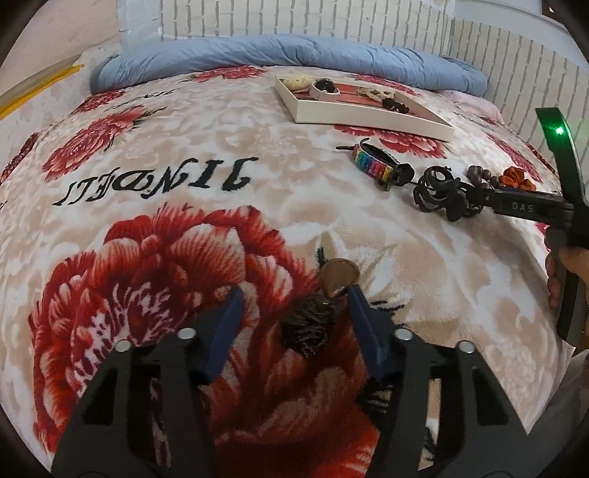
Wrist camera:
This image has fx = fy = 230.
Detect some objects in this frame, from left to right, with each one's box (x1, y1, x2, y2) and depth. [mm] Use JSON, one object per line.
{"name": "rolled blue blanket", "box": [91, 34, 488, 97], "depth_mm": 726}
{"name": "white shallow box", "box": [275, 75, 454, 142], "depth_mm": 320}
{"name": "dark brown hair tie", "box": [280, 258, 359, 358], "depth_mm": 104}
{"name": "black hair tie", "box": [382, 98, 410, 114], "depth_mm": 416}

